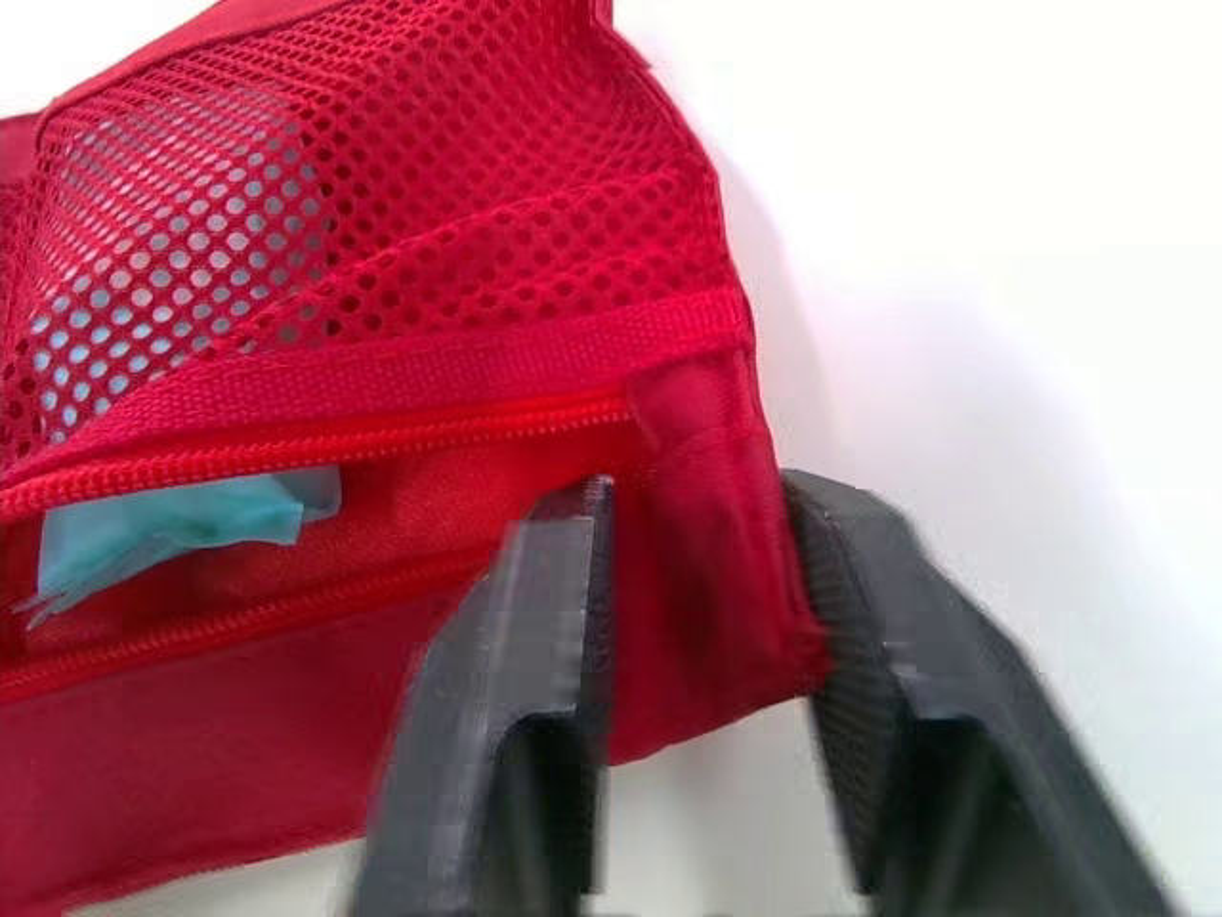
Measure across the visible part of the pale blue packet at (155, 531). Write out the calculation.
Real size ≈ 4.5 cm
Opposite edges: (38, 569), (338, 474)
Size in the image = sqrt((338 - 38)^2 + (569 - 474)^2) = 315 px
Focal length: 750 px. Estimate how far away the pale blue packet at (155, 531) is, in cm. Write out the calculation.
Distance from the camera = focal length * real size / size in the image = 750 * 4.5 / 315 = 10.7 cm
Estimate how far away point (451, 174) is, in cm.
11.9
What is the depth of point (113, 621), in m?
0.110
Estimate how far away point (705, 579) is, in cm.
8.5
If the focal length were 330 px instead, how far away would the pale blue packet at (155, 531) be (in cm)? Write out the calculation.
Distance from the camera = focal length * real size / size in the image = 330 * 4.5 / 315 = 4.7 cm
